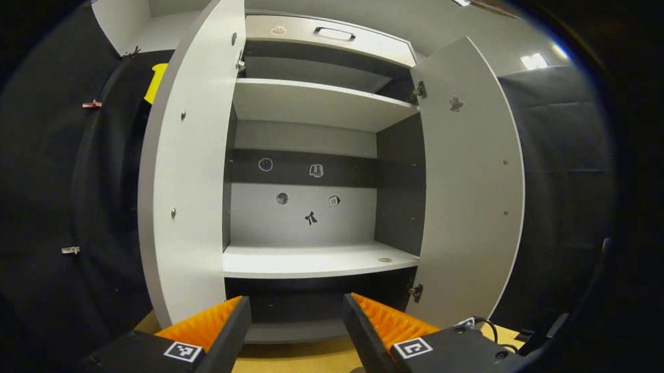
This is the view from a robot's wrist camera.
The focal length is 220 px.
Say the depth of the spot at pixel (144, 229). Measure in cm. 11.0 cm
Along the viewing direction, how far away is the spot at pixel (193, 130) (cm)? 19.2 cm
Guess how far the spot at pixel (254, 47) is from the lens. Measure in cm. 44.1 cm
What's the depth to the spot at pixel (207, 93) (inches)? 8.5 in
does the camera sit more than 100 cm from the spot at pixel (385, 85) No
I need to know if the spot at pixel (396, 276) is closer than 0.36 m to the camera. No
